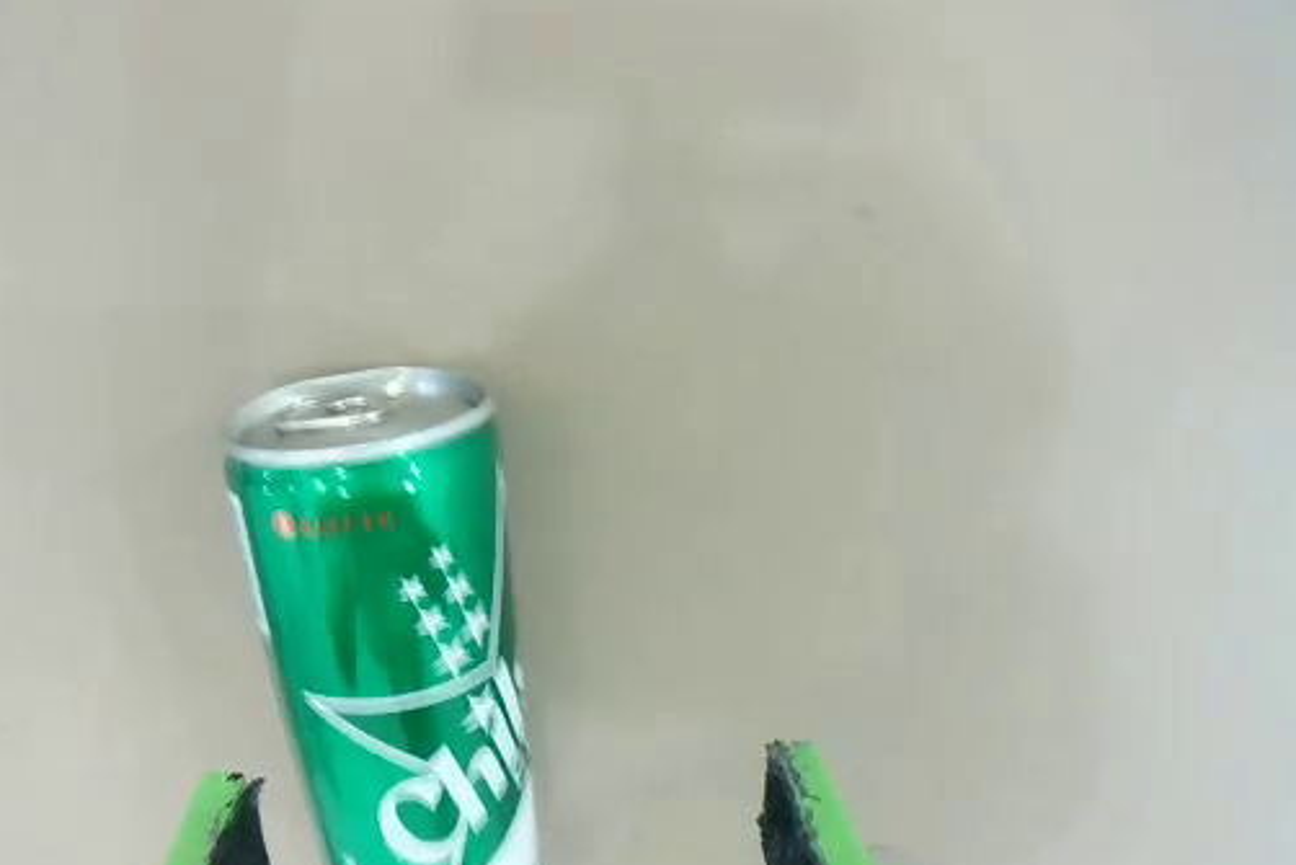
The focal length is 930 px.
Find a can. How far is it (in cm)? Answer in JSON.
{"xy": [362, 473], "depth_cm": 15.5}
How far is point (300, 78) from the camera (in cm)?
16.8
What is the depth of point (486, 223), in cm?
18.0
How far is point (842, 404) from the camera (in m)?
0.194
